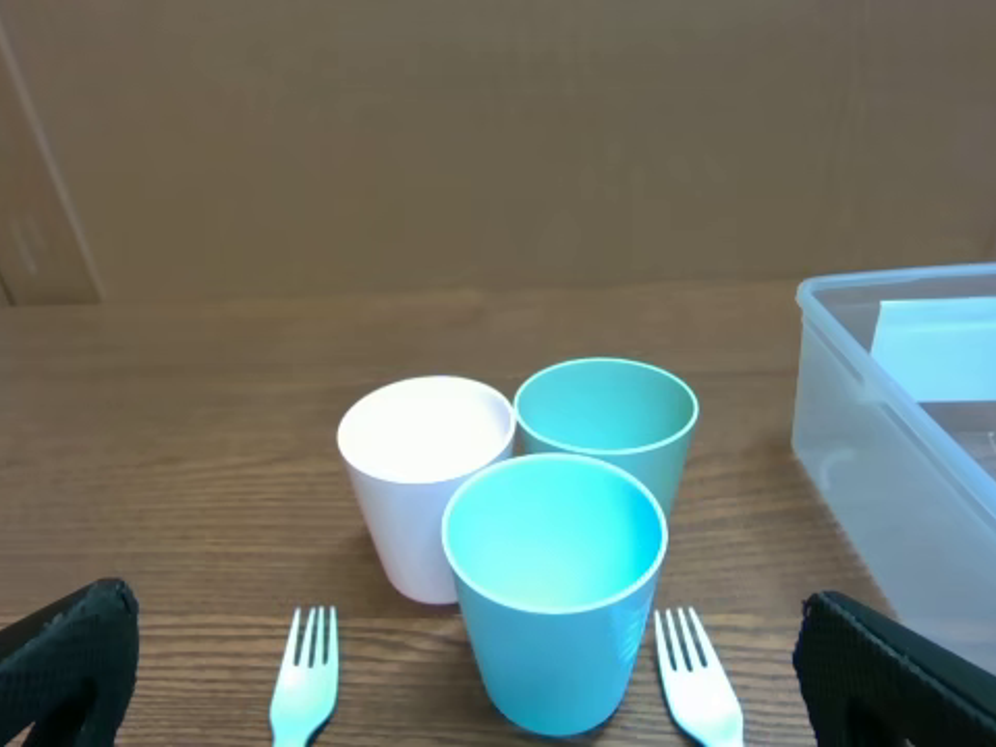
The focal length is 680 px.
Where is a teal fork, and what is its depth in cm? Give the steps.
Location: (308, 677)
Edge pixels: (281, 671), (338, 685)
Span in pixels = sqrt((338 - 281)**2 + (685 - 671)**2) = 59 px
True span ~ 2.5 cm
Depth = focal length * true span / span in pixels = 680 * 2.5 / 59 = 28.8 cm
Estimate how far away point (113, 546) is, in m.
0.356
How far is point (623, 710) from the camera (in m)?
0.257
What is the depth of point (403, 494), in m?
0.258
